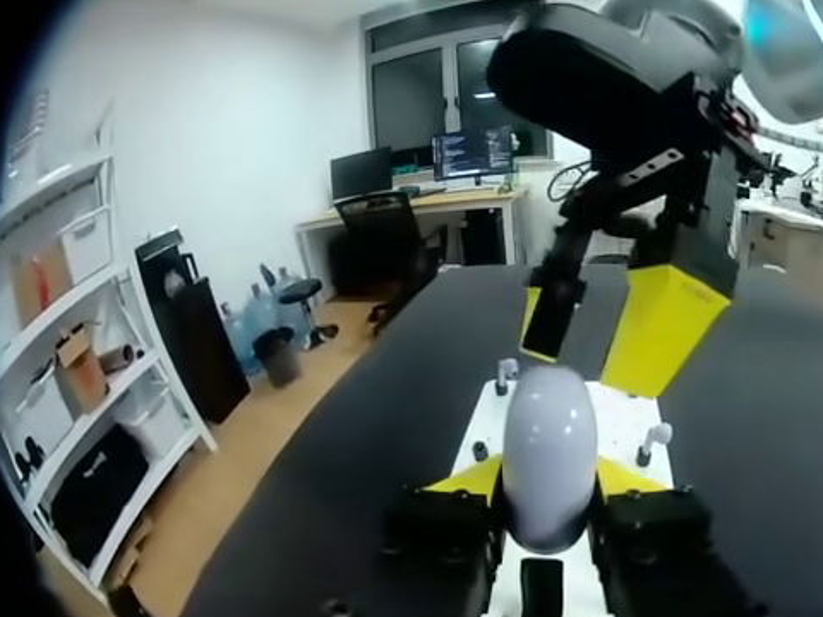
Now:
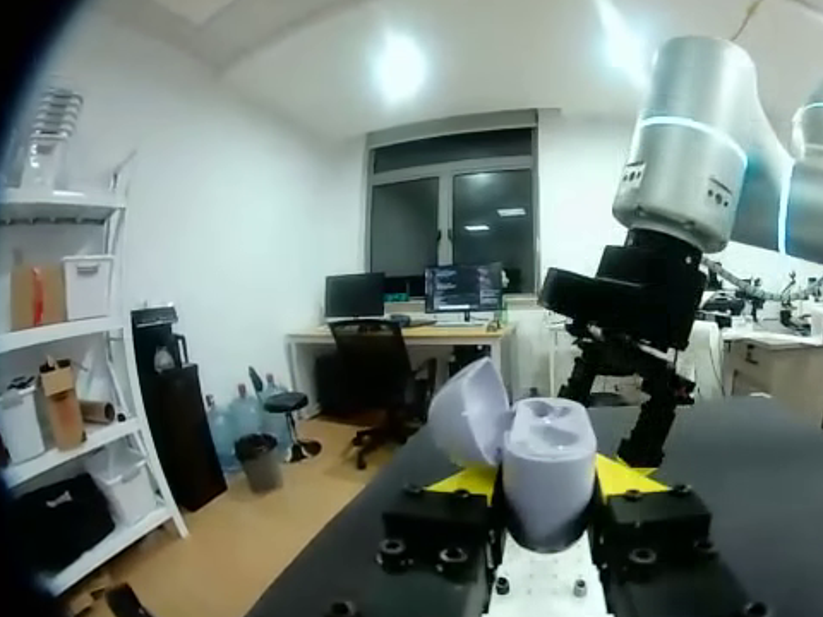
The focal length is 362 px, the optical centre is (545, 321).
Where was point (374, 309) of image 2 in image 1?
[382, 183]
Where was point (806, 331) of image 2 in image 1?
out of view
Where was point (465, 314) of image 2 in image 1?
[475, 178]
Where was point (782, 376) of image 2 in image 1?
[798, 255]
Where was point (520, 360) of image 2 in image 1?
[533, 222]
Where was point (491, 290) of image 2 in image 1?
[501, 153]
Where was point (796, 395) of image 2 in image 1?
[811, 277]
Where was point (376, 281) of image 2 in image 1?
[382, 157]
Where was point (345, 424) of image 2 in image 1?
[360, 301]
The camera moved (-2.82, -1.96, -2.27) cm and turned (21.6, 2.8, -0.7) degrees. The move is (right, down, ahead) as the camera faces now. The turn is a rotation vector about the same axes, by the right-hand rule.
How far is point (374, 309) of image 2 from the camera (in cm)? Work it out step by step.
In image 1: (382, 183)
Lens distortion: too large to triangulate
Estimated depth ≈ 250.5 cm
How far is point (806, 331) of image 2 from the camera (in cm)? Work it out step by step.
In image 1: out of view, so can't triangulate
Estimated depth ≈ 143.7 cm
